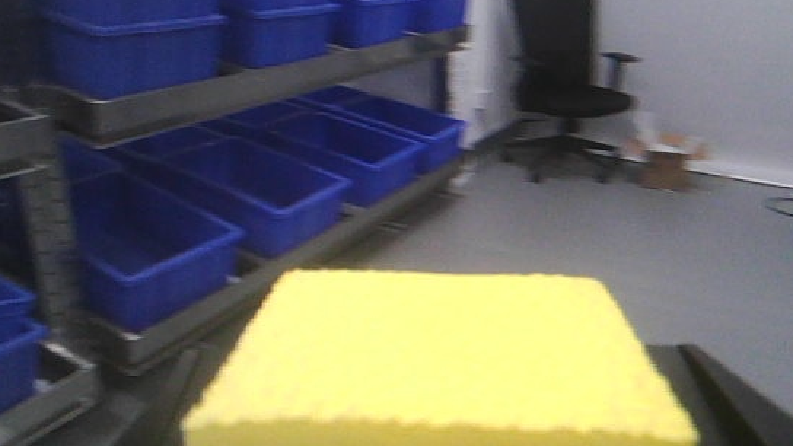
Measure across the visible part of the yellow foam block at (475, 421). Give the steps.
Physical size ≈ 5.2 cm
Edge pixels: (182, 421), (691, 421)
Size in the image = 691 - 182 = 509 px
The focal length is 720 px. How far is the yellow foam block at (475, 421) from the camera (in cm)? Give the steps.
Distance = focal length * physical size / size in the image = 720 * 5.2 / 509 = 7.4 cm
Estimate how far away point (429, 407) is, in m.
0.073
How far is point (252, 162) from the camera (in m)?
2.338
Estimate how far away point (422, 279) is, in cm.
10.3
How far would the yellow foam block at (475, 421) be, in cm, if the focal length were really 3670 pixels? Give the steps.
Distance = focal length * physical size / size in the image = 3670 * 5.2 / 509 = 37.5 cm
